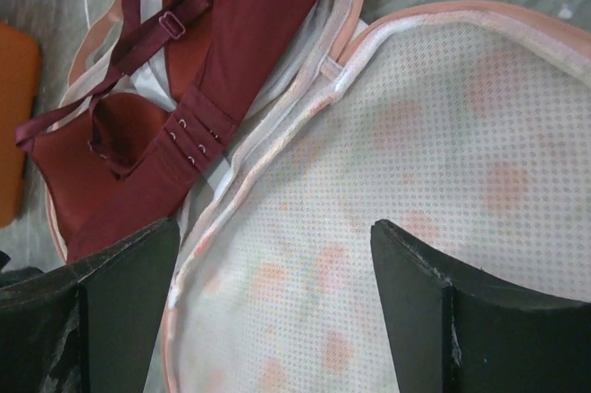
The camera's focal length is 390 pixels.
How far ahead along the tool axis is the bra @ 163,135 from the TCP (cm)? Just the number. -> 8.7
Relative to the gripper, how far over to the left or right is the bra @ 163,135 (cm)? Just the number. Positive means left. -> 7.0
